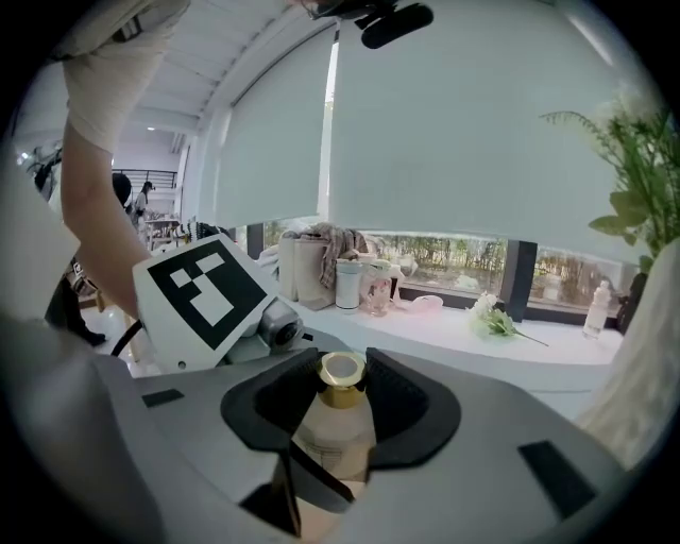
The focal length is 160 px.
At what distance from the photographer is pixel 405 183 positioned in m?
0.57

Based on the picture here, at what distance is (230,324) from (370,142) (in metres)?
0.83

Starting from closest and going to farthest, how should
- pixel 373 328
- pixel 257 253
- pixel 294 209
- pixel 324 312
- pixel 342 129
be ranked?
pixel 373 328 < pixel 324 312 < pixel 342 129 < pixel 294 209 < pixel 257 253

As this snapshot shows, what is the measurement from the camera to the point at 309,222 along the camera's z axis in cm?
86.1

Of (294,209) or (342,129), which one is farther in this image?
(294,209)

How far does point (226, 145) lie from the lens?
140.9cm

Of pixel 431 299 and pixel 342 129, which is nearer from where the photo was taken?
pixel 431 299

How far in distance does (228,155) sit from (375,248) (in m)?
1.96

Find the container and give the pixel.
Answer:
[338,436]

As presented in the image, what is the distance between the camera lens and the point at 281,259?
664 mm

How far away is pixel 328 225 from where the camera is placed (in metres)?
0.64

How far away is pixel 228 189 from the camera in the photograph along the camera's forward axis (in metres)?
1.38

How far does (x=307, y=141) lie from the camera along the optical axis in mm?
780

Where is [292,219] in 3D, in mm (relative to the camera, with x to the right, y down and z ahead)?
(-307, -317, 943)

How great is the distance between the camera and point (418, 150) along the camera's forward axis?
1.683 ft

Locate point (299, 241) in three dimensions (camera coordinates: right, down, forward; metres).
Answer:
(-0.158, -0.105, 0.570)

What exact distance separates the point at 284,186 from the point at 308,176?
0.689ft

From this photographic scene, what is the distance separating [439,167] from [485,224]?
0.27 meters
